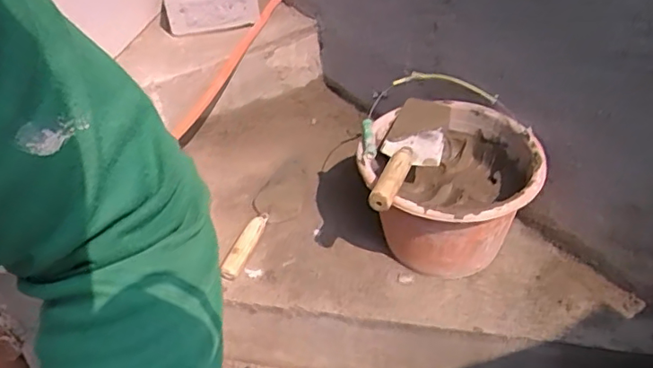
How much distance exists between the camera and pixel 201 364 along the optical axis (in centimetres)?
26.0

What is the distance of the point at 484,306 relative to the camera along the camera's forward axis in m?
0.876

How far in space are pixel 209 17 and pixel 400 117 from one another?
547 millimetres

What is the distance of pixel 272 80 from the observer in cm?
128.5

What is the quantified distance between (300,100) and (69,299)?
108.1 cm

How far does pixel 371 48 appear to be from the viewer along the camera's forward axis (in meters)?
1.121

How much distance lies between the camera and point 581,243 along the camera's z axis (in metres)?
0.905

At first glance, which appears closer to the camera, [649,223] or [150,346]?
[150,346]

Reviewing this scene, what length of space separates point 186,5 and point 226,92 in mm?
199

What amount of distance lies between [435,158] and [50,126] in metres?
0.736

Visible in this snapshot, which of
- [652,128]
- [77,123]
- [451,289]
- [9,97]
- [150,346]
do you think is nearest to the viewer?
[9,97]

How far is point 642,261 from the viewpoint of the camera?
0.833m

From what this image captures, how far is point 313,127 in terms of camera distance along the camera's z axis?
1.301m

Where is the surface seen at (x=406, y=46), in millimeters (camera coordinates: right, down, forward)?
(147, -253, 1051)

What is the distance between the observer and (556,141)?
0.841 m

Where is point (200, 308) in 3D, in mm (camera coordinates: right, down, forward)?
(-59, 58, 267)

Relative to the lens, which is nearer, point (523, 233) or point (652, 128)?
point (652, 128)

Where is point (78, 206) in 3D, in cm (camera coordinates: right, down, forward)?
(-9.7, 0.9, 22.3)

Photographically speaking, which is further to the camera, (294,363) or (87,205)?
(294,363)

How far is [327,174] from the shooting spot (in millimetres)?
1127

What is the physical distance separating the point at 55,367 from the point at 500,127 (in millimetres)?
794

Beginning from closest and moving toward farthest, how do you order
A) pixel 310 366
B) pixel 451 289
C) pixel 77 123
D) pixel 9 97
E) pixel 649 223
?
pixel 9 97, pixel 77 123, pixel 649 223, pixel 451 289, pixel 310 366

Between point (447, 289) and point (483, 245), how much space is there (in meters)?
0.109
